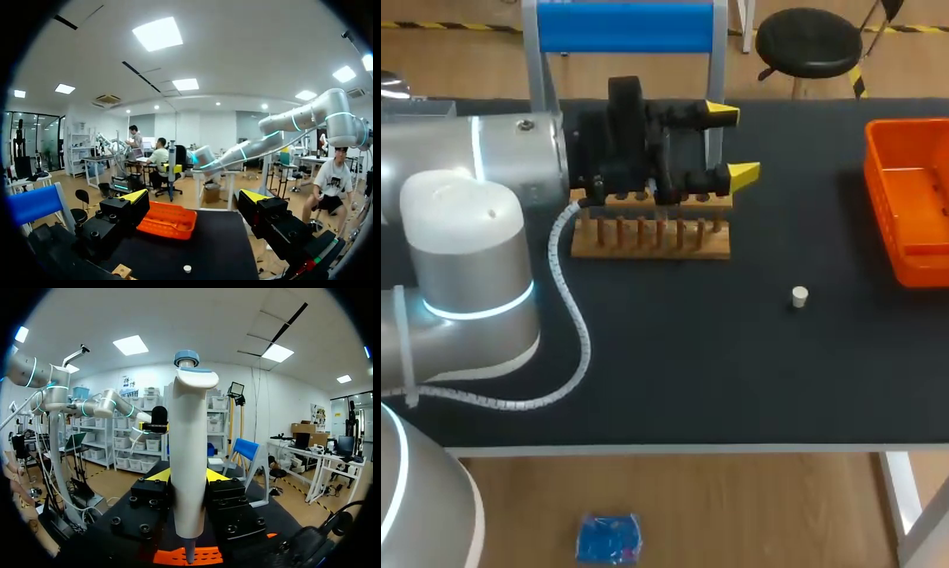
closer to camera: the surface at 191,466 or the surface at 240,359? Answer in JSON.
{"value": "surface at 191,466"}
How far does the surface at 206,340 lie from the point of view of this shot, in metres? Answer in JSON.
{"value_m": 1.88}
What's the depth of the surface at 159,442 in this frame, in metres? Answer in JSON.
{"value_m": 2.32}
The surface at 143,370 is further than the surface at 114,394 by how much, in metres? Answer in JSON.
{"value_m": 2.10}
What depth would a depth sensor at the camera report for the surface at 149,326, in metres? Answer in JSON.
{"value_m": 1.45}
